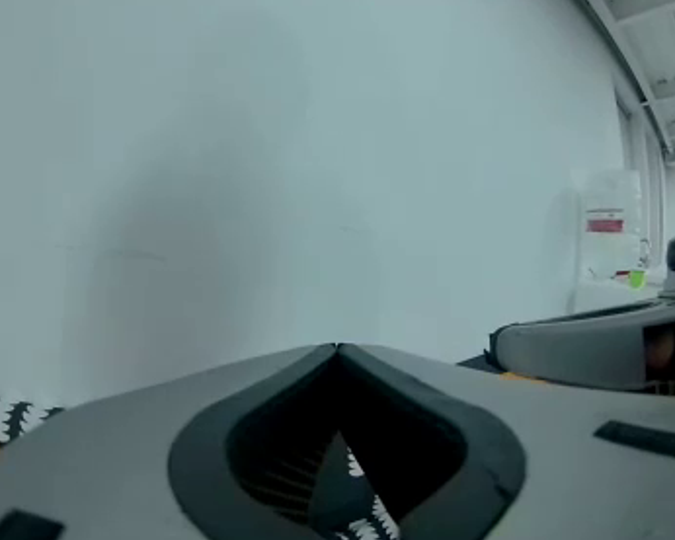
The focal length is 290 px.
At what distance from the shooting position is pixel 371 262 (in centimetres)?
64.9

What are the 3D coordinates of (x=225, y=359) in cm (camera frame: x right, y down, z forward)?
(-20.3, 17.0, 53.7)

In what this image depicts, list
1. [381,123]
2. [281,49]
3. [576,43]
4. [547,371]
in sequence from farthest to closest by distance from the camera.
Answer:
[576,43] > [381,123] > [281,49] > [547,371]

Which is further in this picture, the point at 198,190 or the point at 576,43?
the point at 576,43

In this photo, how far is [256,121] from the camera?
48.7cm

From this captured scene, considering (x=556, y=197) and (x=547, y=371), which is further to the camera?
(x=556, y=197)

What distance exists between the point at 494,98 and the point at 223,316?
1.00 m

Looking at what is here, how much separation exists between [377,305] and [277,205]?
31.4cm

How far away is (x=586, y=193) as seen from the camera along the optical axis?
1.08m

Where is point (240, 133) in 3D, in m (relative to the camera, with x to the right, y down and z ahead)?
(-0.179, -0.241, 0.478)

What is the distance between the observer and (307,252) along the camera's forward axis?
576mm

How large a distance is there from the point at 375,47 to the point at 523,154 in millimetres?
680

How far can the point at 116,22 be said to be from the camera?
1.078ft

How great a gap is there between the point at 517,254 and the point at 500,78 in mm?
621

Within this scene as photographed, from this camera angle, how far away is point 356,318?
2.137ft

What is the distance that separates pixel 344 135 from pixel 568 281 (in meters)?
1.24

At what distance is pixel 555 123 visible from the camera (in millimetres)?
1000

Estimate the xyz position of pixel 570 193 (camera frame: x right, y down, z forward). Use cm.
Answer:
(106.8, -29.3, 109.9)

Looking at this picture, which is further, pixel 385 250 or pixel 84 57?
pixel 385 250

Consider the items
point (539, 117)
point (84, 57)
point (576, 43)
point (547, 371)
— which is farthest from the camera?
point (576, 43)

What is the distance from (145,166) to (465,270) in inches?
31.27

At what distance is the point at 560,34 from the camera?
3.402 ft

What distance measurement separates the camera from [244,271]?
1.733 feet
